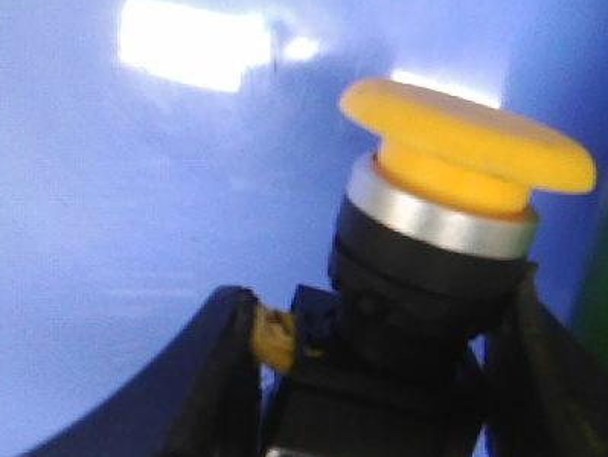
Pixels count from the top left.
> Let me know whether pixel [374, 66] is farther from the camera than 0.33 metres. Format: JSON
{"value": false}
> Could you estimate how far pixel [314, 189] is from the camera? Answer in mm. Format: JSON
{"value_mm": 195}
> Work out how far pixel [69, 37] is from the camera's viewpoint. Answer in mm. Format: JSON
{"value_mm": 189}
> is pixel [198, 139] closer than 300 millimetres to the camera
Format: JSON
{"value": true}
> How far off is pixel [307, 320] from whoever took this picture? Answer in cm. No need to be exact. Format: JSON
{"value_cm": 12}
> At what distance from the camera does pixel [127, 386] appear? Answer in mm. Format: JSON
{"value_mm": 93}
